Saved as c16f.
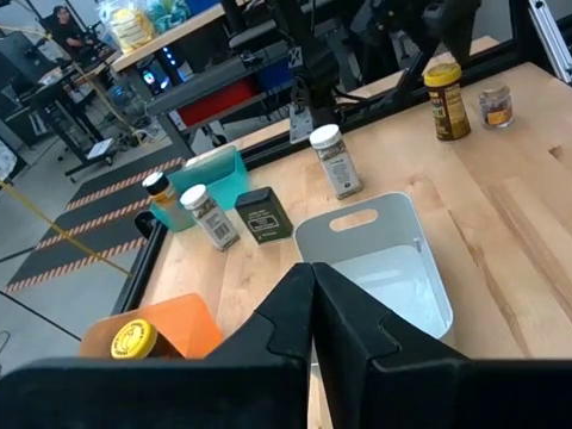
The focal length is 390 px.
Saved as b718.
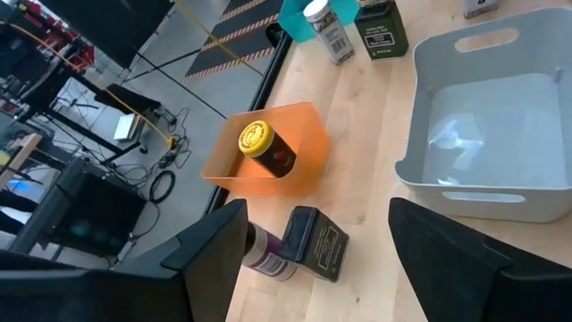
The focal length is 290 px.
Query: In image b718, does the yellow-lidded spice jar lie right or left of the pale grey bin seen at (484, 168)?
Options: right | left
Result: left
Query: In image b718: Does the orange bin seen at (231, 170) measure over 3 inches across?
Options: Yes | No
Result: Yes
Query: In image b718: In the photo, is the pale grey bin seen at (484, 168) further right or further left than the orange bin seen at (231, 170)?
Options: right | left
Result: right
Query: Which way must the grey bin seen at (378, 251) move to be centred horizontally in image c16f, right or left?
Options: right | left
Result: left
